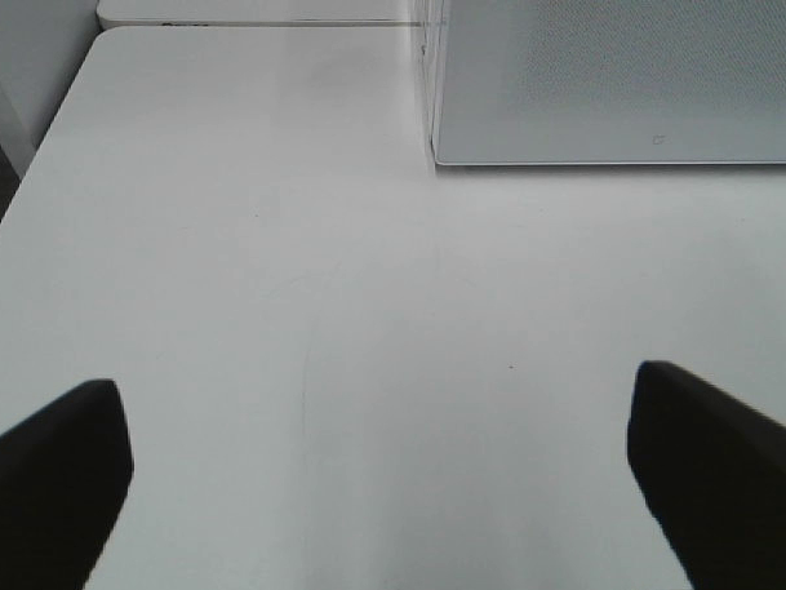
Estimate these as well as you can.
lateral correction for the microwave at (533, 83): right 11.9 centimeters
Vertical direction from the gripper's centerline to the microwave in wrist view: up
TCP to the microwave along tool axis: 39.2 centimeters
